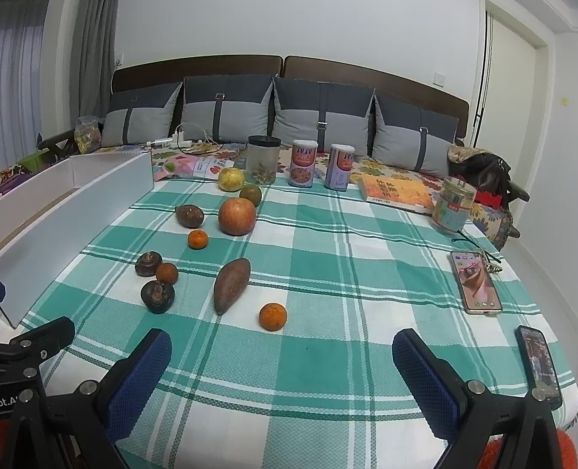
Which of these two is further from the camera: the spot at pixel (438, 86), the spot at pixel (197, 293)? -> The spot at pixel (438, 86)
Where along the depth axis is the spot at pixel (97, 343), counting from the camera? -> 0.22 meters
I'd like to know the distance between the spot at pixel (438, 86) and the spot at pixel (336, 194). -> 1.52 meters
The spot at pixel (336, 194) closer than 0.3 meters to the lens? Write 1 for yes and 0 for no. -> 0
What's the distance from my viewpoint to the spot at pixel (142, 91)? -> 1.38 meters
Determine the distance from the spot at pixel (197, 293) to the spot at pixel (366, 134). -> 1.42 meters
Depth of the spot at pixel (366, 134) from the viewer? -> 1.43 meters
